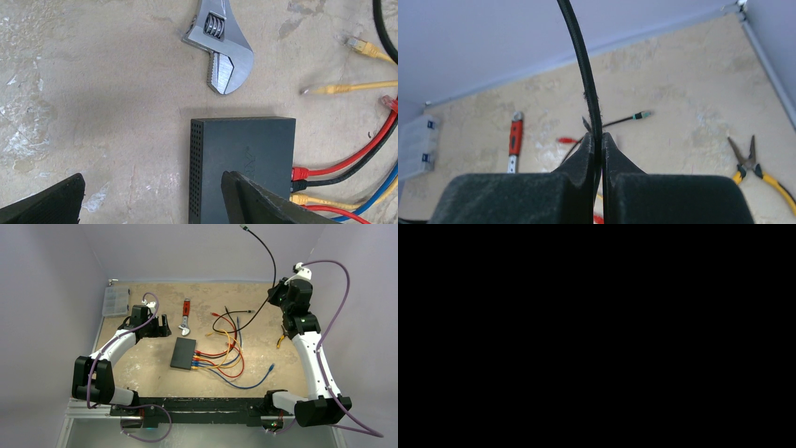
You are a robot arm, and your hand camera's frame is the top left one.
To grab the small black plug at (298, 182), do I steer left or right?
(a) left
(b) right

b

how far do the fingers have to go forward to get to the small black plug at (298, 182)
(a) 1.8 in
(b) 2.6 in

b

